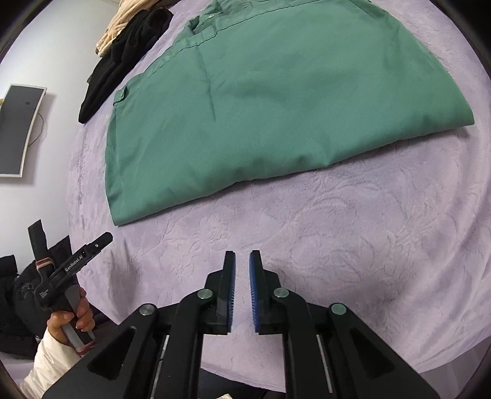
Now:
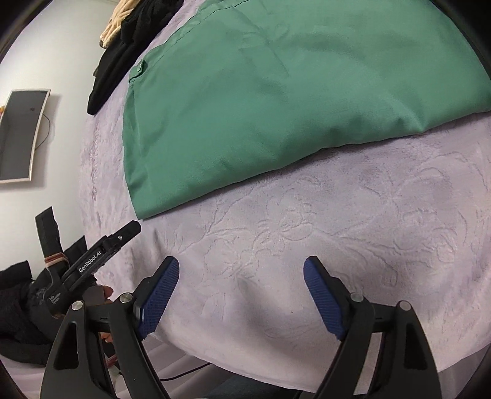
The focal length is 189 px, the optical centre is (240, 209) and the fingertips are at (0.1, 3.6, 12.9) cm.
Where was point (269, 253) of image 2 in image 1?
[200, 258]
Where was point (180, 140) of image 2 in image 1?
[144, 168]
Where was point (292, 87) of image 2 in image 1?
[217, 134]
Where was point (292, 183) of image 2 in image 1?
[216, 207]
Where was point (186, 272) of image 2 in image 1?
[147, 270]
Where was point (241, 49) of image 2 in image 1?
[190, 95]
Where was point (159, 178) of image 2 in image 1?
[130, 195]
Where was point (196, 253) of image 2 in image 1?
[154, 255]
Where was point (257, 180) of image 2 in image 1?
[195, 203]
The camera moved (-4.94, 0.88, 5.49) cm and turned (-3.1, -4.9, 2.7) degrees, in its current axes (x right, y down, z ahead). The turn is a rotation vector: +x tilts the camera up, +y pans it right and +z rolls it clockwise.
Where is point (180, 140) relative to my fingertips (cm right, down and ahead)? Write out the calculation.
Match in image 1: (144, 168)
Lens distortion: large, but it has little effect on this depth
Corrected for the turn = (144, 168) rotated by (3.1, 4.9, -2.7) degrees = (161, 163)
Disparity in y = 163 - 140 = 23 px
Pixels from centre = 163 - 209 = -46 px
Depth = (focal length × move down - pixels from centre × move ahead) / disparity = (189 × 0.88 - (-46) × 5.49) / 23 = (166.32 - (-252.54)) / 23 = 418.86 / 23 = 18.2 cm
Right of the camera ≈ -6.3 cm
Down from the camera ≈ -7.2 cm
Offset = (right, down, depth) - fingertips = (-6.3, -7.2, 18.2) - (0.1, 3.6, 12.9) = (-6.4, -10.8, 5.3) cm
Is that point where the fingertips would close? no
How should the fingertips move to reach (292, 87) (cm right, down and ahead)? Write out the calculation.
Match in image 1: (217, 134)
Lens distortion: too large to triangulate
Estimated depth ≈ 11.2 cm
Right of the camera ≈ 3.7 cm
Down from the camera ≈ -8.8 cm
Offset = (right, down, depth) - fingertips = (3.7, -8.8, 11.2) - (0.1, 3.6, 12.9) = (3.6, -12.4, -1.7) cm
Is that point where the fingertips would close? no
